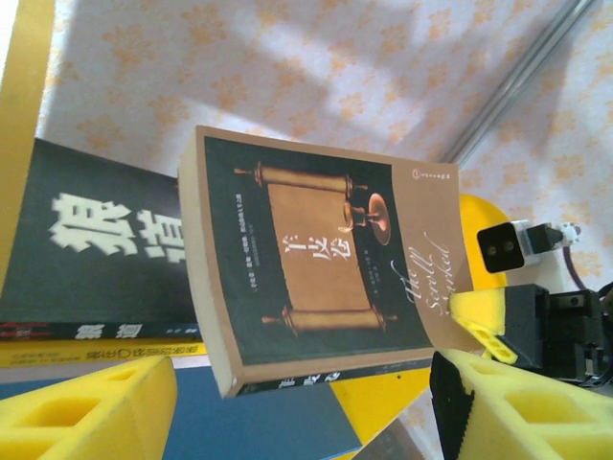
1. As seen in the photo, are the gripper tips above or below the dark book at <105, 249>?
Below.
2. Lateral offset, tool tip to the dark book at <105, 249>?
Left by 11.5 centimetres.
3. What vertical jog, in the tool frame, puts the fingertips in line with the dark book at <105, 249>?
Down by 3.1 centimetres.
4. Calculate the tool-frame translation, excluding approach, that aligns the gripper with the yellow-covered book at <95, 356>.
Left by 10.6 centimetres, down by 6.7 centimetres.
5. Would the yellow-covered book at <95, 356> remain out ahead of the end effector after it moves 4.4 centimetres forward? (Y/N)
Y.
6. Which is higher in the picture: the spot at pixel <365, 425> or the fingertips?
The fingertips.
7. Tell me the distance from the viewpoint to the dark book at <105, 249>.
21.4 centimetres.
